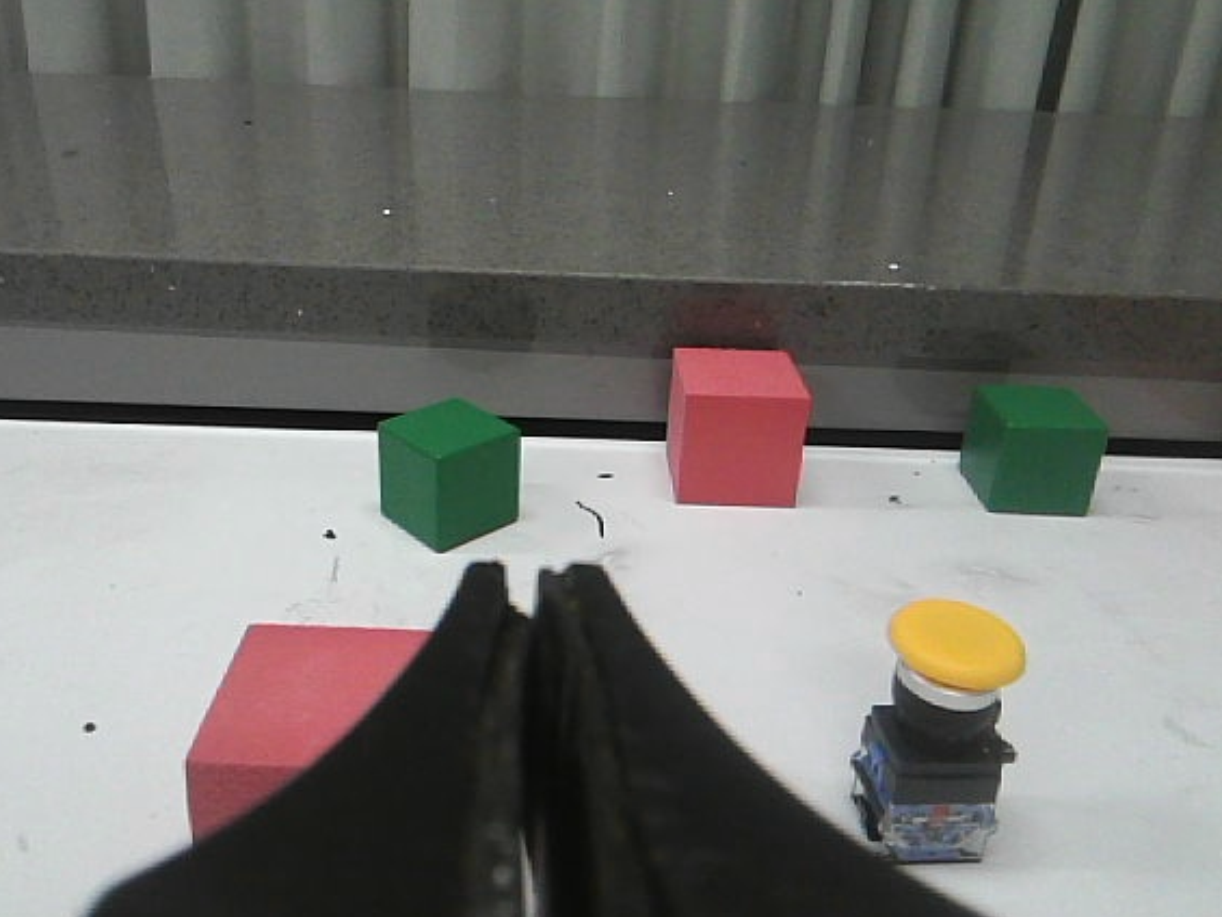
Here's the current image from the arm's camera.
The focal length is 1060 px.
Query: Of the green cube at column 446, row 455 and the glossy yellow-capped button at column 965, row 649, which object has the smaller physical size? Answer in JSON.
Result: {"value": "glossy yellow-capped button"}
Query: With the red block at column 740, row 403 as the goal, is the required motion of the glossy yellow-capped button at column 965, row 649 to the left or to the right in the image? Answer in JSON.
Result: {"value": "left"}
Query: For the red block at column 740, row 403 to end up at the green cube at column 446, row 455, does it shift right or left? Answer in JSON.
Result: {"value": "left"}
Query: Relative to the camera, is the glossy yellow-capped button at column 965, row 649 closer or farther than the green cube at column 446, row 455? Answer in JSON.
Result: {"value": "closer"}
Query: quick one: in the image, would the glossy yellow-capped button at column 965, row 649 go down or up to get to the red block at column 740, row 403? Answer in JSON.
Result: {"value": "up"}
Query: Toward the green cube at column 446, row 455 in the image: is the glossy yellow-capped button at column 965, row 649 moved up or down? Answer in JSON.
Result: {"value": "up"}
